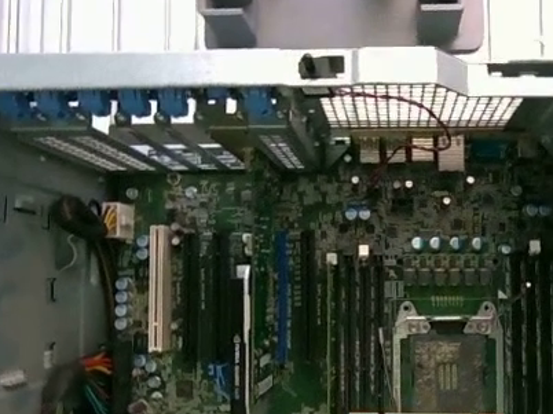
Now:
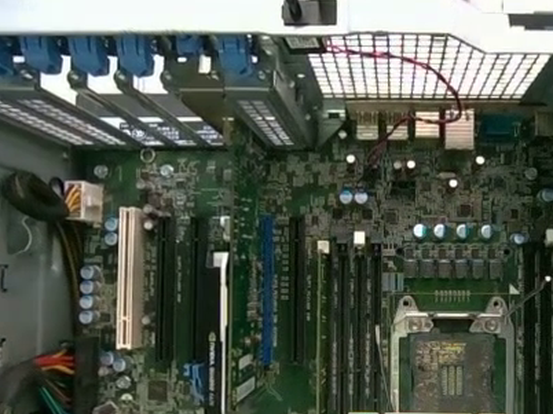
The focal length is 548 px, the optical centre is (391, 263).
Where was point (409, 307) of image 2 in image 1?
[408, 311]
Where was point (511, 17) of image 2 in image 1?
[489, 66]
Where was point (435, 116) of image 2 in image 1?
[429, 143]
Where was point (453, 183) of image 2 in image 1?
[446, 200]
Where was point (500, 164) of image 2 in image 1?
[488, 182]
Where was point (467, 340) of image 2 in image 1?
[461, 340]
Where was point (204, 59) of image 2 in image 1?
[230, 102]
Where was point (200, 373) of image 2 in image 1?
[223, 372]
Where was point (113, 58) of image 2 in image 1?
[153, 102]
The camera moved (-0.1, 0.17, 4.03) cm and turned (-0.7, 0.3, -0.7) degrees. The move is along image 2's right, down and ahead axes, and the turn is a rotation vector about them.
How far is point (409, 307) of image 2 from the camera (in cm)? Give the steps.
In image 1: (408, 311)
Lens distortion: small
With the camera's turn undone = (408, 311) rotated by (0.7, -0.3, 0.7) degrees = (405, 304)
Disparity in x = 405 - 409 = -4 px, too small to triangulate
Depth by eye ≈ 33.7 cm
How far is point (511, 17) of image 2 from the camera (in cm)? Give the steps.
In image 1: (489, 66)
Lens distortion: small
With the camera's turn undone = (489, 66) rotated by (0.7, -0.3, 0.7) degrees = (489, 60)
Disparity in y = 60 - 17 = 43 px
Pixels from centre = 60 - 263 = -203 px
Depth = (focal length * move down - pixels from centre * move ahead) / disparity = (548 * 0.17 - (-203) * 4.03) / 43 = (93.16 - (-818.09)) / 43 = 911.25 / 43 = 21.2 cm
